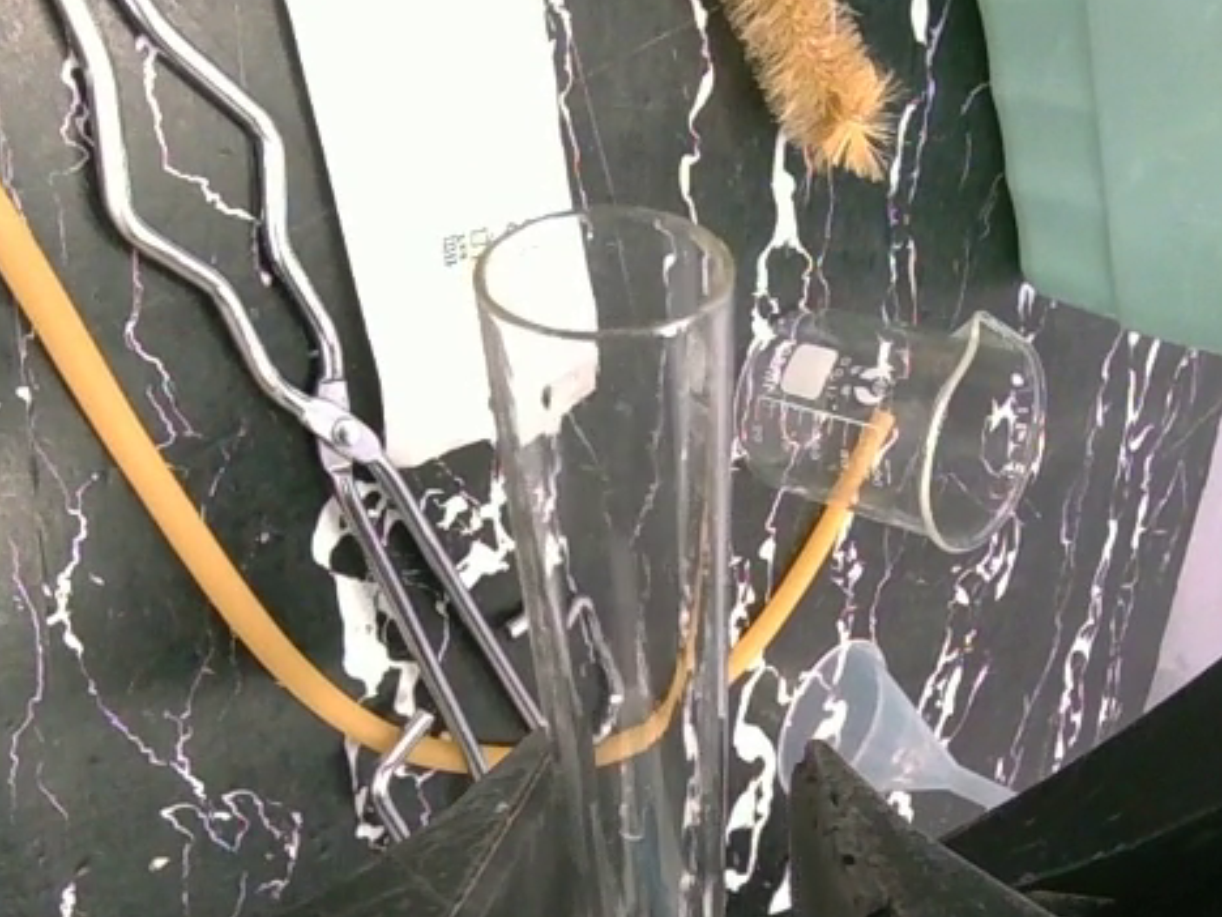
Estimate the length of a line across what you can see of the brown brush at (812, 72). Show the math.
Actual size ≈ 3.0 cm
Opposite edges: (763, 97), (868, 44)
Size in pixels = √((868 - 763)² + (97 - 44)²) = 118 px
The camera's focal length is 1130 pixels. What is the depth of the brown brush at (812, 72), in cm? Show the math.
Distance = focal length · actual size / size in pixels = 1130 · 3.0 / 118 = 28.7 cm
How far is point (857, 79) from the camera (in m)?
0.281
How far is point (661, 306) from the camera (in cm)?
10.5
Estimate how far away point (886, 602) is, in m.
0.422
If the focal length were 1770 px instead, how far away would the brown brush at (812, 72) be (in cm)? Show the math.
Distance = focal length · actual size / size in pixels = 1770 · 3.0 / 118 = 45.0 cm
